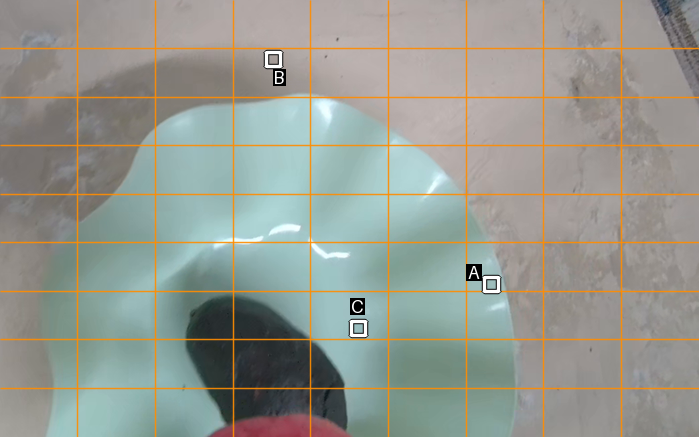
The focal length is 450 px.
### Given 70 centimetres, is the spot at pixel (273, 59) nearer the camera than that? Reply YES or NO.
YES.

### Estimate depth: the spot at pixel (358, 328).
Approximately 27.5 centimetres.

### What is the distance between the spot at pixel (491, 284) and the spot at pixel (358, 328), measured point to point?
Approximately 7.8 centimetres.

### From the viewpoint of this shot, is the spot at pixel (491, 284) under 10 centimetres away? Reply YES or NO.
NO.

